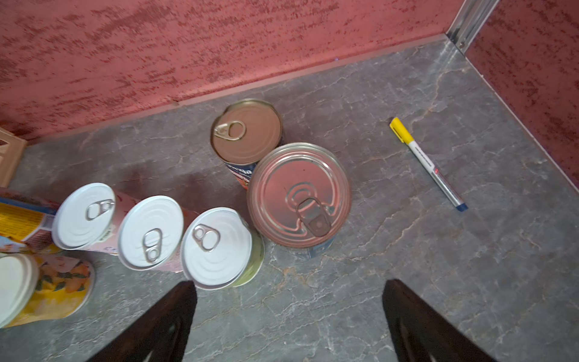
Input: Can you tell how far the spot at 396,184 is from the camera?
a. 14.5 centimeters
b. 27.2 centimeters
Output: b. 27.2 centimeters
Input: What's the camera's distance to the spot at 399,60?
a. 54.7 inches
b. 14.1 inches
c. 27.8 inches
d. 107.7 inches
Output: b. 14.1 inches
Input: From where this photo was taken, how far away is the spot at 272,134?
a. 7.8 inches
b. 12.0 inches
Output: a. 7.8 inches
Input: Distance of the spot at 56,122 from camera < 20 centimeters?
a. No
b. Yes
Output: a. No
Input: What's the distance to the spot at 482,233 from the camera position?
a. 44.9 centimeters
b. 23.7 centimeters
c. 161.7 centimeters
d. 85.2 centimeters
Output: b. 23.7 centimeters
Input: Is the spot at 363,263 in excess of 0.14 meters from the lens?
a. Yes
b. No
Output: a. Yes
